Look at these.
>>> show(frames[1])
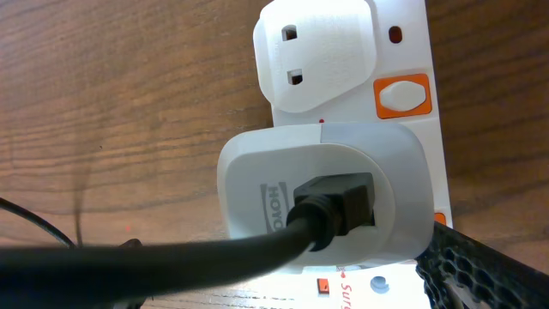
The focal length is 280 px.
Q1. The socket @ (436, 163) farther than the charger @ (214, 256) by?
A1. Looks like 3.0 inches.

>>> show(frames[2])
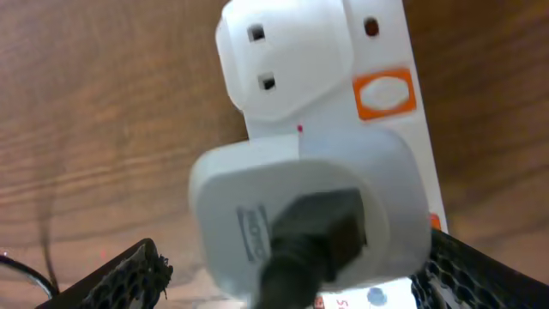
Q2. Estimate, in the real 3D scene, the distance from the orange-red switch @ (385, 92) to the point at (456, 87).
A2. Straight line: 1.5 inches.

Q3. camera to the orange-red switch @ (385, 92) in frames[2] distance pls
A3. Roughly 3.8 inches from the viewpoint.

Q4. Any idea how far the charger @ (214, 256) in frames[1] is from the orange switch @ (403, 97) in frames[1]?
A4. Close to 3.8 inches.

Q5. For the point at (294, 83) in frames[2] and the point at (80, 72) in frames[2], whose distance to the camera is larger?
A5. It's the point at (80, 72) in frames[2].

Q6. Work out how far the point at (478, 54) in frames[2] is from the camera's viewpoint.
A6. Close to 4.2 inches.

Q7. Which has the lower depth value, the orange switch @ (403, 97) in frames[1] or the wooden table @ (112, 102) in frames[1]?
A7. The orange switch sits closer.

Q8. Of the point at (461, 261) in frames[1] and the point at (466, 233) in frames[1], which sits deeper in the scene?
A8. the point at (466, 233) in frames[1]

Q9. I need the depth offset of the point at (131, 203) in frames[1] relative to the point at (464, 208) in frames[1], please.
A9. The point at (131, 203) in frames[1] is farther by 2.4 inches.

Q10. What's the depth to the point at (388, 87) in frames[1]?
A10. Depth: 4.1 inches.

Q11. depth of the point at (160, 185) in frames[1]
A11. Estimated at 6.8 inches.

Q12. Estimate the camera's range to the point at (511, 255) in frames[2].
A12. I'd say 4.4 inches.

